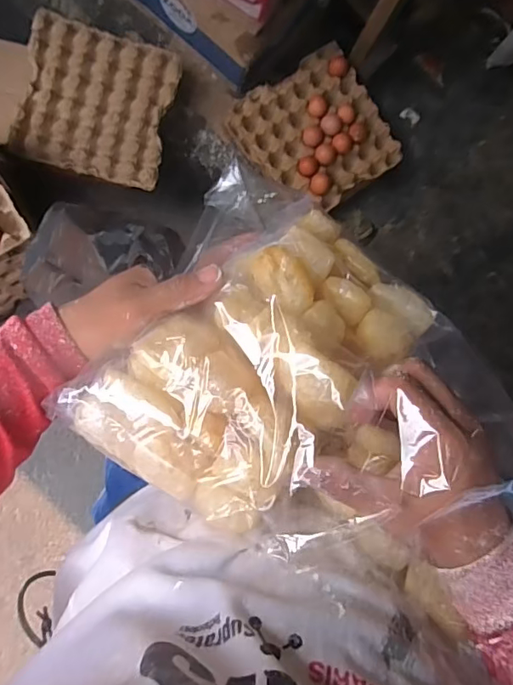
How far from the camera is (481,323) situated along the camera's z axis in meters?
1.304

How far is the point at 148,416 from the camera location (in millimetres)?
307

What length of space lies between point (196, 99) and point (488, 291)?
88.5 centimetres

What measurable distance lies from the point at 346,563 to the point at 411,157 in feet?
3.844

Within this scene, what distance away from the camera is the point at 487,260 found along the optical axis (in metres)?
1.339

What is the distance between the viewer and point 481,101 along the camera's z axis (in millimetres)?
1318

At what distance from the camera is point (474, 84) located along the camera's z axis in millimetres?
1296

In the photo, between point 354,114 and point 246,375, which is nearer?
point 246,375

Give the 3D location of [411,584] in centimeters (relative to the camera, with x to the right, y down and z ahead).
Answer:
(10.0, 15.6, 32.6)

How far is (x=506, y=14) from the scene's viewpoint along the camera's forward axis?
1.144 meters

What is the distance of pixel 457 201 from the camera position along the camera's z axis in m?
1.293

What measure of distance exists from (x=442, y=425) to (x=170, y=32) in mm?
1207

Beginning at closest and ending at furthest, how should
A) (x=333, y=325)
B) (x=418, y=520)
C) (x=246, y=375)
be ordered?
(x=418, y=520)
(x=246, y=375)
(x=333, y=325)

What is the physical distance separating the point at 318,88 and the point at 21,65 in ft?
2.080

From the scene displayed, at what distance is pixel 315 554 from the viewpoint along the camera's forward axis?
310mm

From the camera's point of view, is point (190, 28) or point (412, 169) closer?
point (190, 28)

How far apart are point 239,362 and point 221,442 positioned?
0.050m

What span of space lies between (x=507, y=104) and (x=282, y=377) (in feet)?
4.578

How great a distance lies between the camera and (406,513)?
0.285 metres

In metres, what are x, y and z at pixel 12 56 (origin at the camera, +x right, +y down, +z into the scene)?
(-0.506, -0.592, 1.046)

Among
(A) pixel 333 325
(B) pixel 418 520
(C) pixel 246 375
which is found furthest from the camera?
(A) pixel 333 325

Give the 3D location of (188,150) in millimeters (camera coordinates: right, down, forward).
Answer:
(-170, -476, 1255)

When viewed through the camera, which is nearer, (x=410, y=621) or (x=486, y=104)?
(x=410, y=621)
